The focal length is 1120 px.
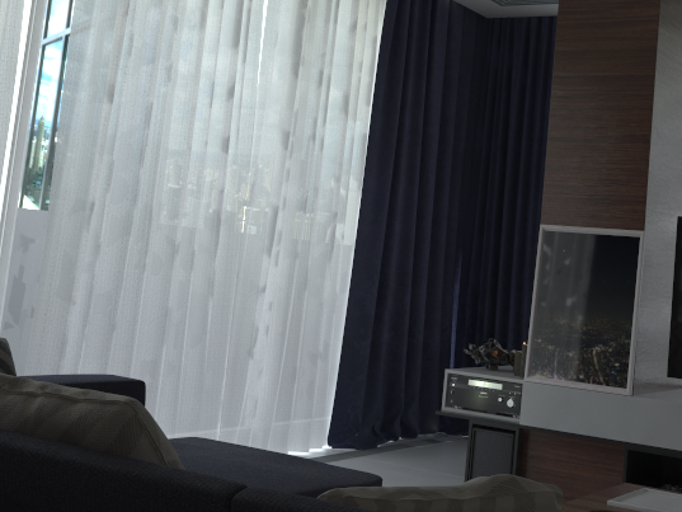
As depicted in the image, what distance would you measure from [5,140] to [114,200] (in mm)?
563

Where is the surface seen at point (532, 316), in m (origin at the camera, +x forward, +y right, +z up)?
(5.03, 0.86, -0.27)

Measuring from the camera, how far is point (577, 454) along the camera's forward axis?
16.1ft

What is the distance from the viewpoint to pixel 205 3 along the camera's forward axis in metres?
4.81

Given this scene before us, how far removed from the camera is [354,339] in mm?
6011

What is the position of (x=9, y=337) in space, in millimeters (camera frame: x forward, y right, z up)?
(4502, -1257, -299)

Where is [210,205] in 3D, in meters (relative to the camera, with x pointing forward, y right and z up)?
(5.02, -0.57, 0.23)

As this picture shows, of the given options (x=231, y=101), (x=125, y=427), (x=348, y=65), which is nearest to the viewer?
(x=125, y=427)

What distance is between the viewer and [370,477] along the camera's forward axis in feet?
12.0

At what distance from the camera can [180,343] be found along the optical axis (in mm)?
4937

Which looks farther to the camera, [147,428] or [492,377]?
[492,377]

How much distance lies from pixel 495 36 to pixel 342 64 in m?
1.50

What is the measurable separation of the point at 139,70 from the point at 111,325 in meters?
1.03

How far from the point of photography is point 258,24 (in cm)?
516

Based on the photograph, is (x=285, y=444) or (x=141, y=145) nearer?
(x=141, y=145)

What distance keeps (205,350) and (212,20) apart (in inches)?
56.6

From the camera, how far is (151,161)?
186 inches

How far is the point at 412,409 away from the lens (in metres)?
6.48

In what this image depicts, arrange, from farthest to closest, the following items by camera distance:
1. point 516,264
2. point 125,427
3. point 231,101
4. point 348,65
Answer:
point 516,264
point 348,65
point 231,101
point 125,427

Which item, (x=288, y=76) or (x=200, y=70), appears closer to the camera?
(x=200, y=70)

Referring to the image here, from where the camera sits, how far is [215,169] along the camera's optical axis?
5014 millimetres

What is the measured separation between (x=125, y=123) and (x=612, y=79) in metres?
2.12

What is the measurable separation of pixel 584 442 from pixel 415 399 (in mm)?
1706
